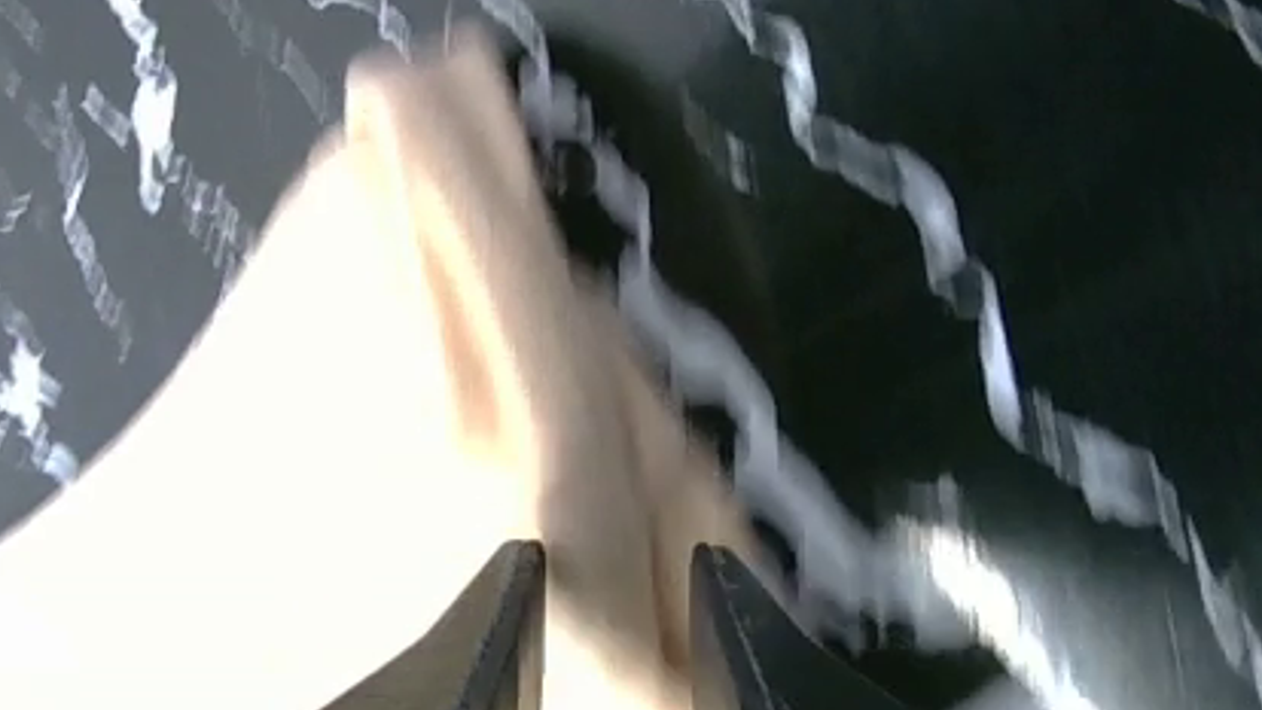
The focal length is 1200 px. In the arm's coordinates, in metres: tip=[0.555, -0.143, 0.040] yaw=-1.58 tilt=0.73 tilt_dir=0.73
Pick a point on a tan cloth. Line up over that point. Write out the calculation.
Tan cloth: at (409, 391)
Spot straight below the gripper: (696, 511)
Offset right in the picture ≈ -0.044 m
Offset up in the picture ≈ 0.013 m
Picture right, in the arm's axes = (cos(yaw), sin(yaw)) = (cos(-1.58), sin(-1.58)) = (-0.009, -1.000)
Picture up, in the arm's axes = (-sin(yaw), cos(yaw)) = (1.000, -0.009)
Move = offset right × picture right + offset up × picture up = -0.044 × (-0.009, -1.000) + 0.013 × (1.000, -0.009) = (0.013, 0.044) m
Target = tip + move = (0.555, -0.143) + (0.013, 0.044) = (0.568, -0.099) m
Distance to move = √(0.013² + 0.044²) = 0.046 m
Lined up before moving (within 0.02 m)? 0.046 ≥ 0.02, so no
